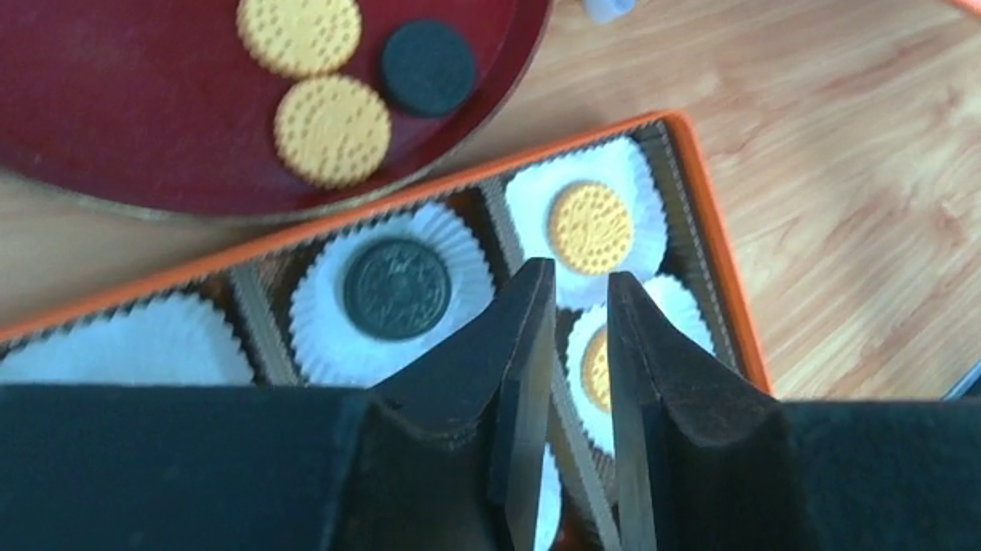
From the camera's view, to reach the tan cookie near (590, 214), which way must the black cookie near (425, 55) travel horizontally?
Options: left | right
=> right
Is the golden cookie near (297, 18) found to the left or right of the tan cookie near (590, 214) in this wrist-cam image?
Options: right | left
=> left
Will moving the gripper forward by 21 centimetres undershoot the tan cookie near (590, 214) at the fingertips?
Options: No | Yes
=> No
